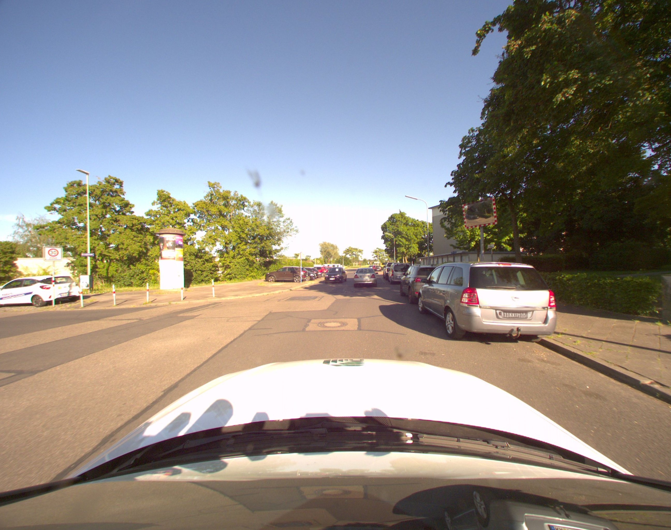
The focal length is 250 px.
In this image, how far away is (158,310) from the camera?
1000 cm

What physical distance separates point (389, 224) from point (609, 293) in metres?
55.2

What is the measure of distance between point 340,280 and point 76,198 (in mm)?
22394

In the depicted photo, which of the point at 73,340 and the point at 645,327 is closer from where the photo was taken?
the point at 645,327

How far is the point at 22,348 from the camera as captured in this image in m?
5.26

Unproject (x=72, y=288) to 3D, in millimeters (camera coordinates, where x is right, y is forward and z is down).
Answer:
(-14447, 13526, 1324)

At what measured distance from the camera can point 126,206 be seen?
69.0 feet

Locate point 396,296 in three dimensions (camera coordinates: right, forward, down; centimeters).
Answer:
(272, 1220, 158)

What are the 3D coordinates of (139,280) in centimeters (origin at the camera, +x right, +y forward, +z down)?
(-1710, 2137, 140)

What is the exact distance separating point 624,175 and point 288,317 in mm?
10768

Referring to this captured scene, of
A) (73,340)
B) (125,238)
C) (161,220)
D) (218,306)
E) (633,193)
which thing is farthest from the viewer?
(633,193)

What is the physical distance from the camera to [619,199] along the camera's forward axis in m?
27.3

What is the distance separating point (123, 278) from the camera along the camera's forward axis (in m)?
20.4

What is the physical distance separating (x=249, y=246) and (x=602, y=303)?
1104 inches

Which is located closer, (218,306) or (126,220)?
(218,306)

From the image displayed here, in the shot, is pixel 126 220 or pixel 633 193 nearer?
pixel 126 220

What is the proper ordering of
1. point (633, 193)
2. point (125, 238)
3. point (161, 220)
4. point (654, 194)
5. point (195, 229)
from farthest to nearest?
point (633, 193), point (195, 229), point (161, 220), point (125, 238), point (654, 194)

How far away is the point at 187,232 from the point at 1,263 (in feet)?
41.7

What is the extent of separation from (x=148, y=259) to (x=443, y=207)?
2299cm

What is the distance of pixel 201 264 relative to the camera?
23098 millimetres

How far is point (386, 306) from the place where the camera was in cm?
906

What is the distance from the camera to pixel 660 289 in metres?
5.70

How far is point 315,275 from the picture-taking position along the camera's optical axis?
28.9 meters
